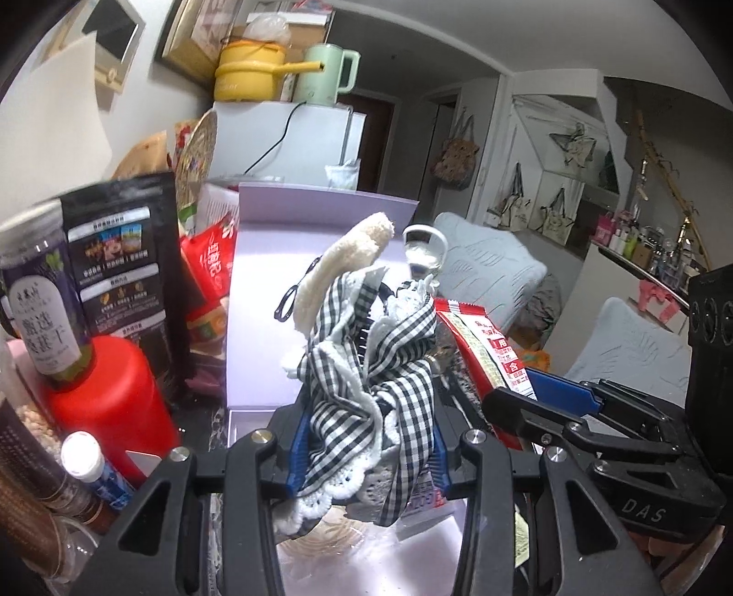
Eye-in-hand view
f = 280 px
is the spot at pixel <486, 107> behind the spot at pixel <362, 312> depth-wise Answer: yes
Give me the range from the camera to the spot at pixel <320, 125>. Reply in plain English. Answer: 0.76m or so.
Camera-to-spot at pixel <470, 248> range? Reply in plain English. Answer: I'd estimate 0.74m.
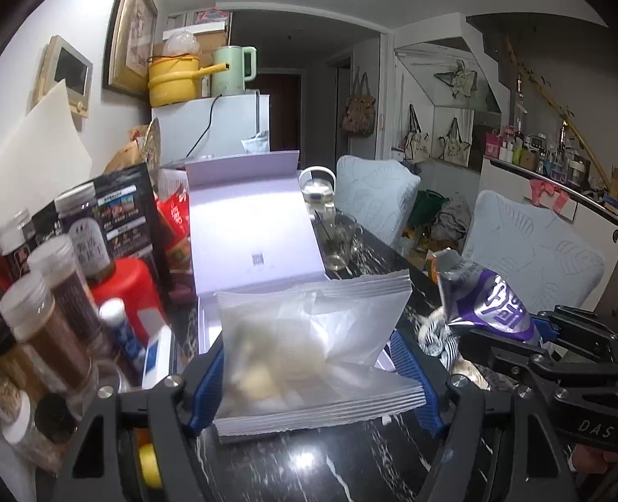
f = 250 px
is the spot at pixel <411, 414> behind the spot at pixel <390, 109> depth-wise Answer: no
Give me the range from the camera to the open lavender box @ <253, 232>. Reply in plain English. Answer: 0.44m or so.
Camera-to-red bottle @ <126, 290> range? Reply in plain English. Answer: I'd estimate 0.24m.
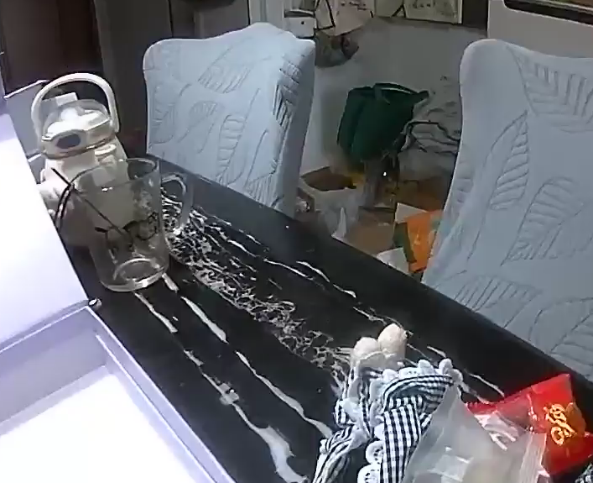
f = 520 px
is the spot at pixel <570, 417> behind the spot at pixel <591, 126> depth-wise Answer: no
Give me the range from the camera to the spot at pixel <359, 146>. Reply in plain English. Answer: 2.21m or so.
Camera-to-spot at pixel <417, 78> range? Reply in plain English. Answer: I'd estimate 2.29m.
